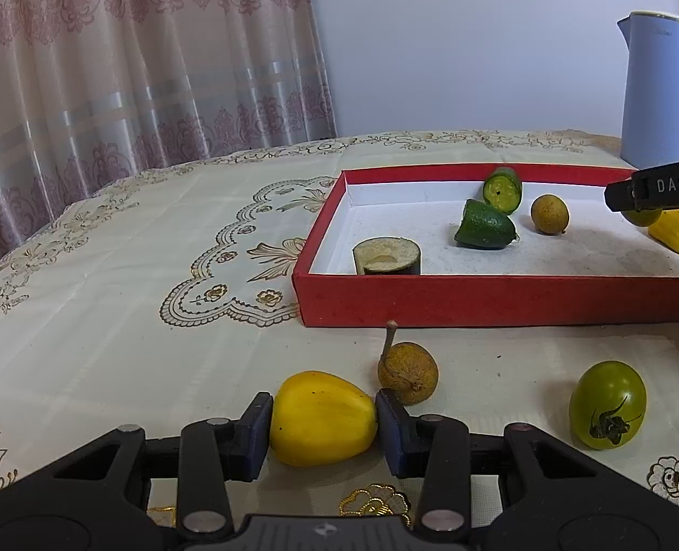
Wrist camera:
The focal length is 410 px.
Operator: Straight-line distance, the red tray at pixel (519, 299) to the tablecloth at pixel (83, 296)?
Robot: Around 327 mm
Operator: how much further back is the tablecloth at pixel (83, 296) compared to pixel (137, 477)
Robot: Around 227 mm
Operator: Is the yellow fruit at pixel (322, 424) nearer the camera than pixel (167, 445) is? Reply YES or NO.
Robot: NO
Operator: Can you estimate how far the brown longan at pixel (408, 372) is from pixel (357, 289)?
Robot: Around 59 mm
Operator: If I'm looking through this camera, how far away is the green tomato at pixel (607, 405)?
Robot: Around 119 mm
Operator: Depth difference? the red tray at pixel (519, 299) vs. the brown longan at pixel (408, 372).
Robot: Around 33 mm
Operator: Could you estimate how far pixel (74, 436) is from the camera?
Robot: Around 163 mm
